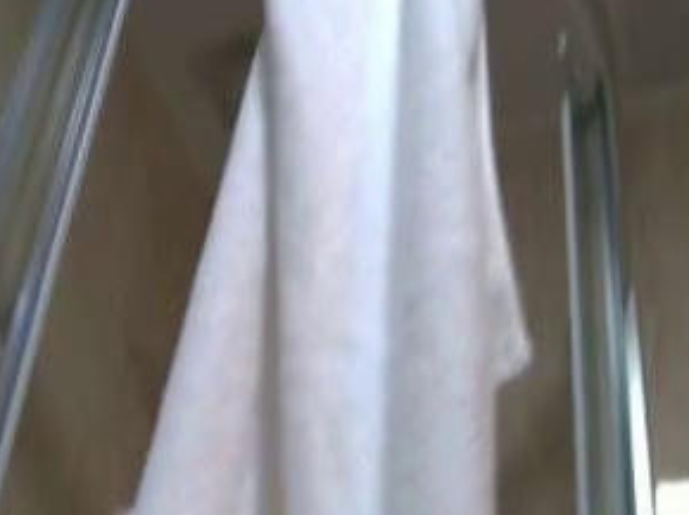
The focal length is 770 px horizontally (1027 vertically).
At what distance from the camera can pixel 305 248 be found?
492 mm

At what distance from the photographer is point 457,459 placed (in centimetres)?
40.0

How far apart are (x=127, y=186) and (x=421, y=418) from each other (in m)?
1.21

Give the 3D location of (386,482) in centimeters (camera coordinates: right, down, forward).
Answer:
(2.2, 9.5, 43.0)

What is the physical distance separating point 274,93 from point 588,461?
17.63 inches

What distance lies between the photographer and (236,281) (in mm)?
494

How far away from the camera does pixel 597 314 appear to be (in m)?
0.89

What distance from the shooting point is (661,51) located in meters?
1.49

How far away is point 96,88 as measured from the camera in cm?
69.7

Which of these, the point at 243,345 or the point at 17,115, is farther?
the point at 17,115

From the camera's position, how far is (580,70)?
107.5cm

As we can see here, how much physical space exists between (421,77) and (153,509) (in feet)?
0.94

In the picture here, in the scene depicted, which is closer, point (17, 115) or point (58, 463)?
point (17, 115)

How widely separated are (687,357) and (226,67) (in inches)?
31.66

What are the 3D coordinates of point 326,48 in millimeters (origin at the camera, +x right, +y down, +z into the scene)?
(-16, -112, 574)

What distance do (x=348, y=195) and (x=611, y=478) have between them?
43.5 cm

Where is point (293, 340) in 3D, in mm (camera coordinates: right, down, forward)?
(-33, 38, 464)

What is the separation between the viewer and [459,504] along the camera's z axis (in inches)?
15.32

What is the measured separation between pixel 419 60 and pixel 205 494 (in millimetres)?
276

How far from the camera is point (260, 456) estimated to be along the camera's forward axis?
46.3 centimetres

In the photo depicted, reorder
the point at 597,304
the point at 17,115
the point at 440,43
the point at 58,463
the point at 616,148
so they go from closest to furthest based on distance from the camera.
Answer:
the point at 440,43 → the point at 17,115 → the point at 597,304 → the point at 616,148 → the point at 58,463

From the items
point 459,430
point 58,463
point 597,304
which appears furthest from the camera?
point 58,463

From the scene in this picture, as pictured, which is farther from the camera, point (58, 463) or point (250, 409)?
point (58, 463)
